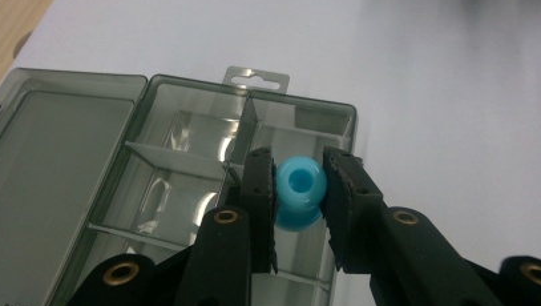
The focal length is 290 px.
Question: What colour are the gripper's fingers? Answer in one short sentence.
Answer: The gripper's fingers are black.

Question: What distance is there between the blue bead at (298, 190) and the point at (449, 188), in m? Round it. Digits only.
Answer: 0.14

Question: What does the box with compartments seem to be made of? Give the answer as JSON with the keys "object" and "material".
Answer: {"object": "box with compartments", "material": "clear plastic"}

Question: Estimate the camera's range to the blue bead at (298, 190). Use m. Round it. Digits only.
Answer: 0.10

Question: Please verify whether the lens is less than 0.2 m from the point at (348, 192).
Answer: Yes.

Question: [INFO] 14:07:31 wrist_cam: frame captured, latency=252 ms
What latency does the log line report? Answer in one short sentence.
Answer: The log line reports a latency of 252 ms.

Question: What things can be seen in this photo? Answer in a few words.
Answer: Gripper, small held object, compartment box, table surface

